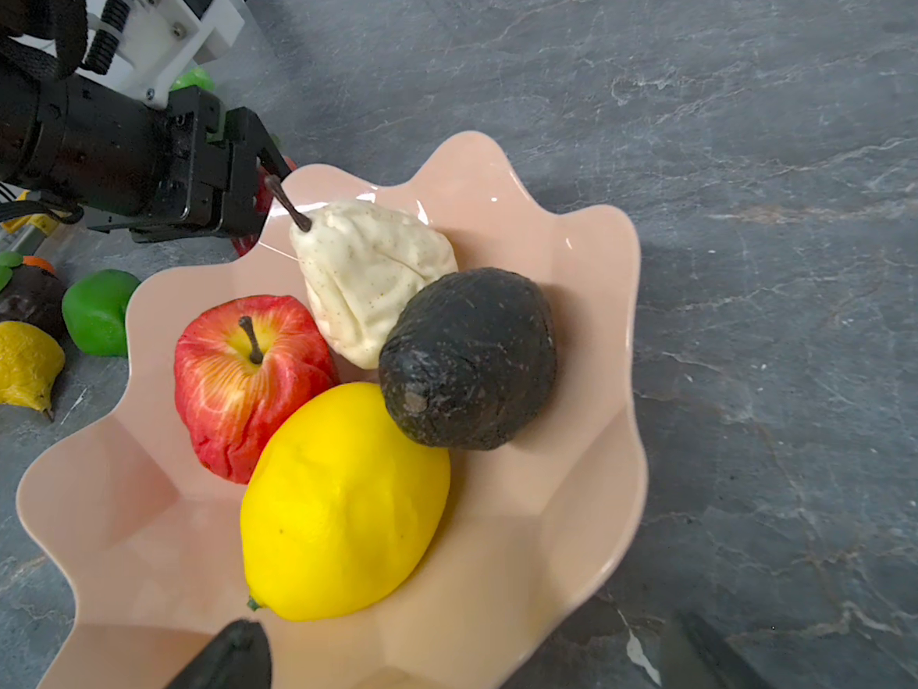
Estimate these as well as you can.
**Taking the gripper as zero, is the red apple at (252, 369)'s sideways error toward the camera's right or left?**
Left

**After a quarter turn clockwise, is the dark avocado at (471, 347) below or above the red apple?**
Below

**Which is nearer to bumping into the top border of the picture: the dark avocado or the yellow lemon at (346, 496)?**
The dark avocado

